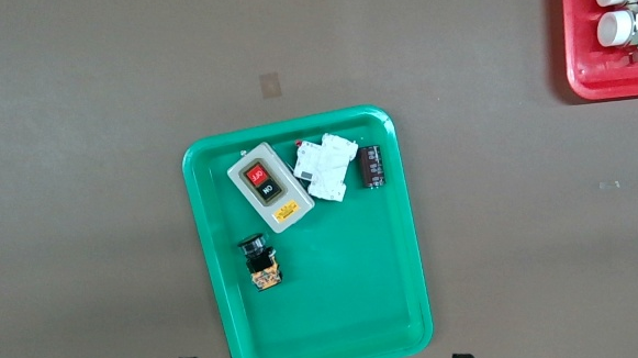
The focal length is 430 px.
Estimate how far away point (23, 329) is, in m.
0.548
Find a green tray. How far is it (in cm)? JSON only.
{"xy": [347, 308], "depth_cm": 57.3}
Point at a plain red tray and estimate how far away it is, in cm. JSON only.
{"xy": [601, 71], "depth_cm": 56.0}
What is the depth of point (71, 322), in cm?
55.1
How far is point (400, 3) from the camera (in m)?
0.530
